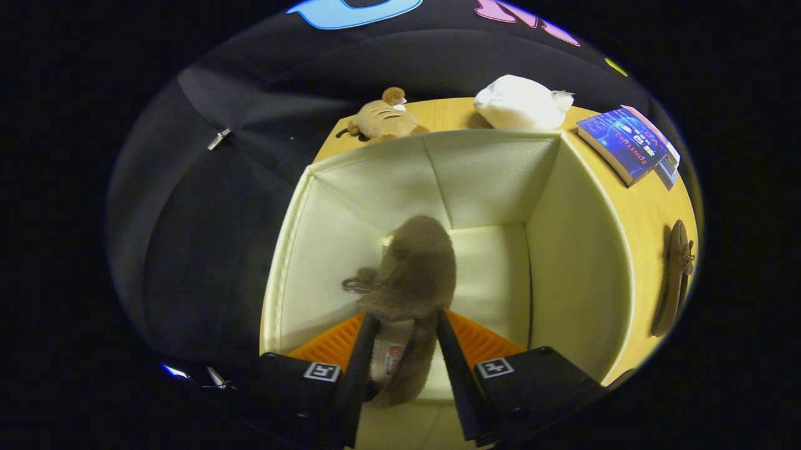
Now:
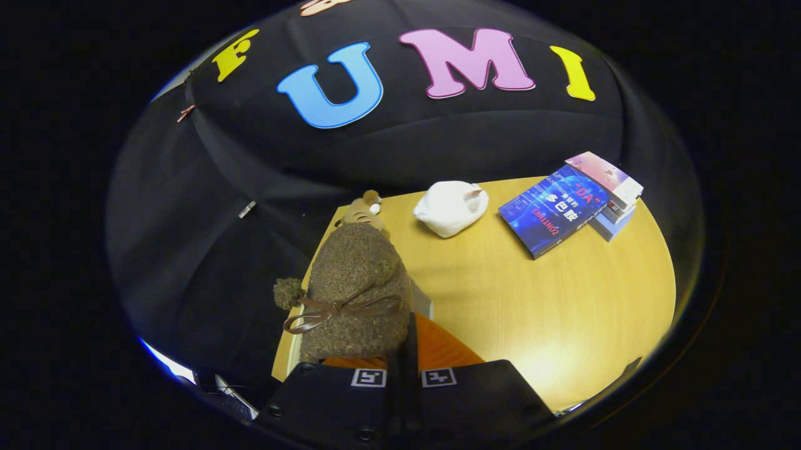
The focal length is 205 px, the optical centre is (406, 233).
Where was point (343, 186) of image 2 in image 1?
[344, 99]
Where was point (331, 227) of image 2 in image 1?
[330, 140]
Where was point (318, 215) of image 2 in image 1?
[308, 136]
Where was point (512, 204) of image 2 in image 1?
[590, 122]
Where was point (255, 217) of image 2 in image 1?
[229, 147]
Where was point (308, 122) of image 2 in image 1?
[315, 26]
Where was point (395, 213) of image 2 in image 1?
[428, 115]
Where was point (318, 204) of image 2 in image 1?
[309, 122]
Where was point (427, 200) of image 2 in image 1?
[496, 89]
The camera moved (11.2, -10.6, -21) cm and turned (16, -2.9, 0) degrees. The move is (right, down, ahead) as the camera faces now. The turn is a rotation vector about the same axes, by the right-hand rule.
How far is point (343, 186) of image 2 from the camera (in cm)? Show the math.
In image 1: (344, 99)
Lens distortion: too large to triangulate
Depth ≈ 78.3 cm
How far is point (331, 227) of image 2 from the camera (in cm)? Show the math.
In image 1: (330, 140)
Lens distortion: too large to triangulate
Depth ≈ 74.9 cm
